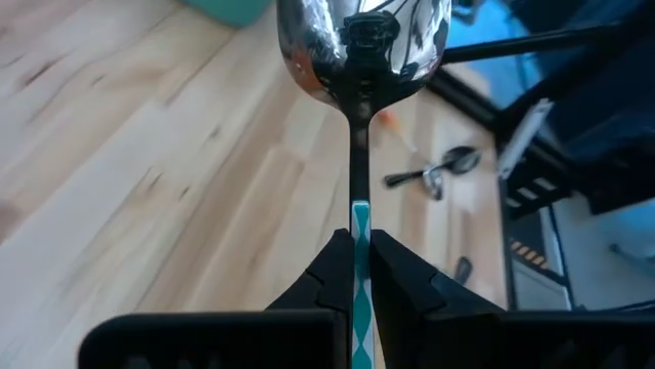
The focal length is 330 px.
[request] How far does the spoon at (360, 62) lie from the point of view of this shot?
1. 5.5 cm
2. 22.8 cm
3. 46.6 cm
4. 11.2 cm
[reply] 4.
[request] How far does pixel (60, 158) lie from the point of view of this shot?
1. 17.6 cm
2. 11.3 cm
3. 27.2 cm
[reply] 3.
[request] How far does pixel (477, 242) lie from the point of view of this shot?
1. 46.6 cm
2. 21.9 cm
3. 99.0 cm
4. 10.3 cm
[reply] 1.
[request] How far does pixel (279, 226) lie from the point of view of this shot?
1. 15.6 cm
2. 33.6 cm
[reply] 2.
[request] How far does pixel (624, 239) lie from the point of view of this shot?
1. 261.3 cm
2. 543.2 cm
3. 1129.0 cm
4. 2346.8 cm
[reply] 1.
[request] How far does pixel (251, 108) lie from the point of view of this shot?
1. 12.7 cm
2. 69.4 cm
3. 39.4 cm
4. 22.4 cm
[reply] 3.
